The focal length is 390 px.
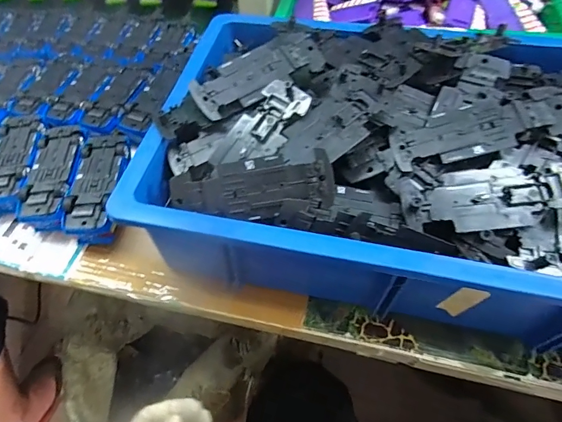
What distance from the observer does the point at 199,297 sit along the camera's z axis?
36.9 centimetres

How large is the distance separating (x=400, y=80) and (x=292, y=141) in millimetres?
116

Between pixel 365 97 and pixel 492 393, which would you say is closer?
pixel 365 97

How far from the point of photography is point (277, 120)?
0.330 meters

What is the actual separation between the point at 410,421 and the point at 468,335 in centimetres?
67.6

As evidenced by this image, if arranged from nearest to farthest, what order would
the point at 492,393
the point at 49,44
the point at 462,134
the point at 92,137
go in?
the point at 462,134
the point at 92,137
the point at 49,44
the point at 492,393

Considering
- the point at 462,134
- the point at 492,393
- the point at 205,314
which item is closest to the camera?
the point at 462,134

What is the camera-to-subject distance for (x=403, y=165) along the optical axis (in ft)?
1.098

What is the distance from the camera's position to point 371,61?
0.382m

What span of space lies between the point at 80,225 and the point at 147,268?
79 millimetres

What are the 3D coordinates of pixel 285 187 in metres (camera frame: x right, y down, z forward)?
(0.003, -0.018, 0.300)

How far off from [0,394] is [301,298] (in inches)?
30.73

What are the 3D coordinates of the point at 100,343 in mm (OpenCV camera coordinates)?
(-287, 210, 596)

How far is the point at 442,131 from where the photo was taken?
336 mm

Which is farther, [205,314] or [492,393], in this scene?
[492,393]

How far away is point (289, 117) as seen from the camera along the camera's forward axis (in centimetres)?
32.9

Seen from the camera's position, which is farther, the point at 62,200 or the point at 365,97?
the point at 62,200

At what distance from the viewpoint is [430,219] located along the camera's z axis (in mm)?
306

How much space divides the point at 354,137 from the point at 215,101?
123 mm

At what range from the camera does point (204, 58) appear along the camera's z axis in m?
0.414

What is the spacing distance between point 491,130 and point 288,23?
0.229 metres

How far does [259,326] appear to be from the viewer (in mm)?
360

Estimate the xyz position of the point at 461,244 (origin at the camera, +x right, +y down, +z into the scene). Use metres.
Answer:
(0.133, 0.025, 0.302)
